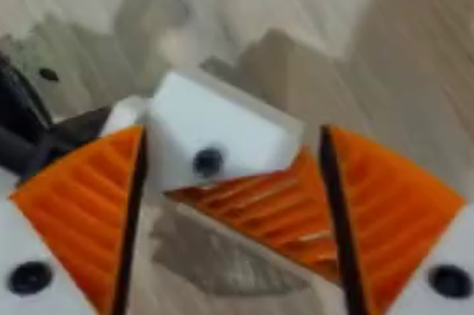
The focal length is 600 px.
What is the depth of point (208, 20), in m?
0.369
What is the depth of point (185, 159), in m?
0.196
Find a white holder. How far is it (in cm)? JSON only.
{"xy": [206, 128], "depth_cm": 19.3}
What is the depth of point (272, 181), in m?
0.199
